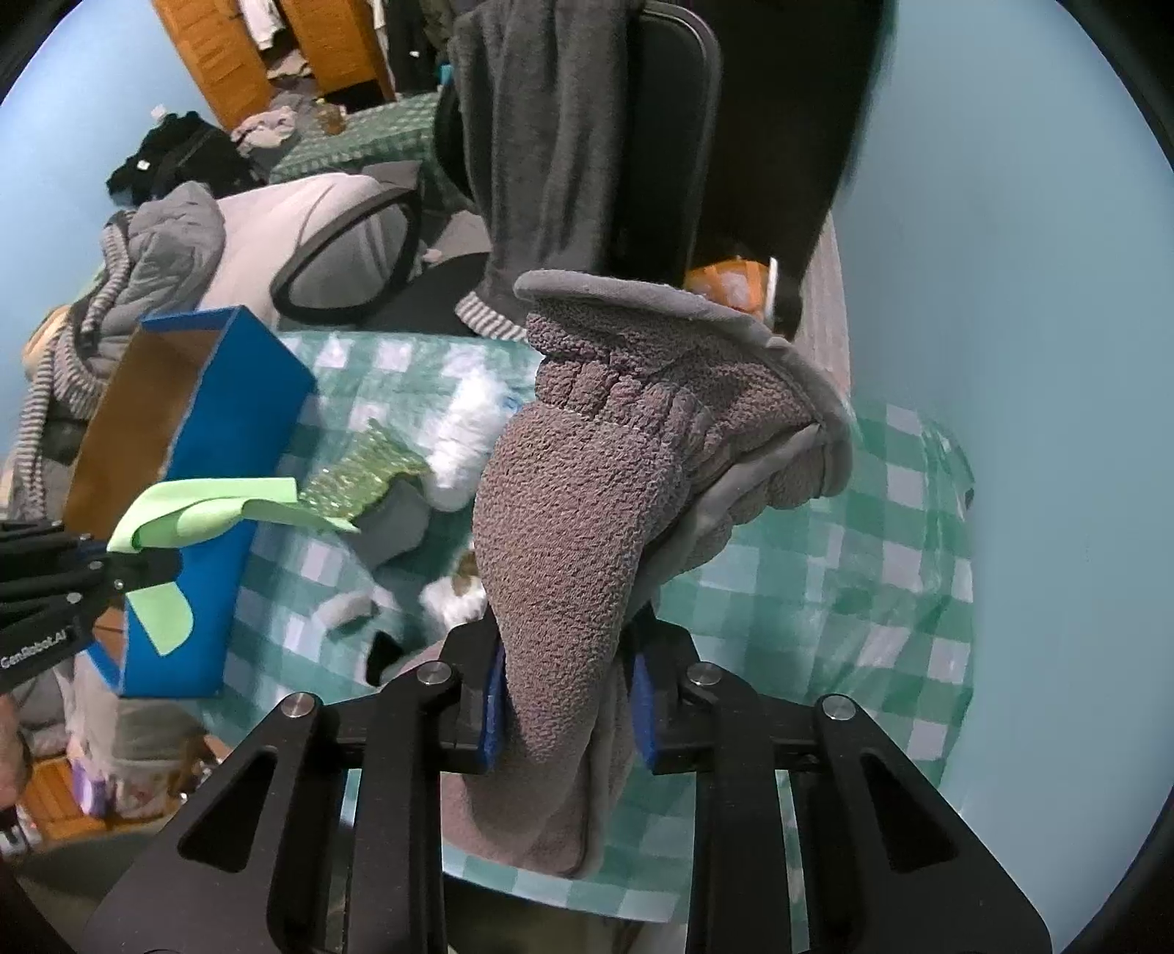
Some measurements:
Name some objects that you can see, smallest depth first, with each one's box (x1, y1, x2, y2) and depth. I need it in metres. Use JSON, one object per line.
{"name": "white plush toy", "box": [419, 541, 487, 637], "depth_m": 0.242}
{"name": "green plush toy", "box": [301, 420, 431, 571], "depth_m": 0.249}
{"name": "white plush toy", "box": [423, 369, 518, 512], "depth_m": 0.276}
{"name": "black chair", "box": [271, 0, 722, 336], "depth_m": 0.677}
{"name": "orange plastic package", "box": [685, 258, 770, 321], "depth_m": 0.761}
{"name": "white pillow", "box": [200, 172, 406, 328], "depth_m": 0.925}

